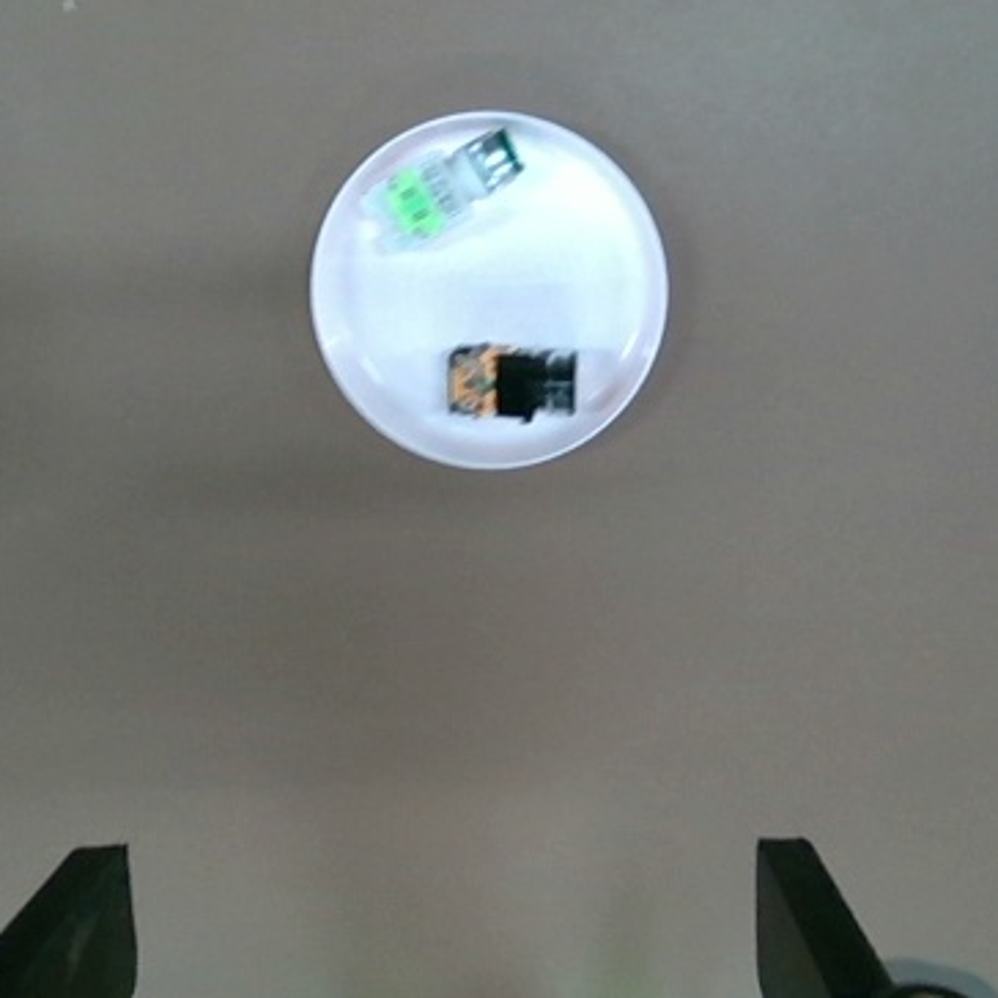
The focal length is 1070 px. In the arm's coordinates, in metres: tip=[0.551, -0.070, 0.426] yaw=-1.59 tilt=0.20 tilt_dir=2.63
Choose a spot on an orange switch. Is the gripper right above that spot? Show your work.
Orange switch: at (514, 382)
Where the gripper would land: (558, 368)
Error right in the image ≈ -0.023 m
Error up in the image ≈ -0.006 m
Image right, in the arm's axes = (cos(yaw), sin(yaw)) = (cos(-1.59), sin(-1.59)) = (-0.019, -1.000)
Image up, in the arm's axes = (-sin(yaw), cos(yaw)) = (1.000, -0.019)
Move = error right · image right + error up · image up = -0.023 · (-0.019, -1.000) + (-0.006) · (1.000, -0.019) = (-0.006, 0.023) m
Target = tip + move = (0.551, -0.070) + (-0.006, 0.023) = (0.545, -0.047) m
Distance to move = √((-0.006)² + 0.023²) = 0.024 m
Lined up (within 0.02 m)? 0.024 ≥ 0.02, so no
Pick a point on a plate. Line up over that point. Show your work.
Plate: at (593, 253)
Where the gripper would land: (558, 368)
Error right in the image ≈ 0.017 m
Error up in the image ≈ 0.057 m
Image right, in the arm's axes = (cos(yaw), sin(yaw)) = (cos(-1.59), sin(-1.59)) = (-0.019, -1.000)
Image up, in the arm's axes = (-sin(yaw), cos(yaw)) = (1.000, -0.019)
Move = error right · image right + error up · image up = 0.017 · (-0.019, -1.000) + 0.057 · (1.000, -0.019) = (0.057, -0.018) m
Target = tip + move = (0.551, -0.070) + (0.057, -0.018) = (0.608, -0.088) m
Distance to move = √(0.057² + (-0.018)²) = 0.060 m
Lined up to begin with (within 0.02 m)? 0.060 ≥ 0.02, so no
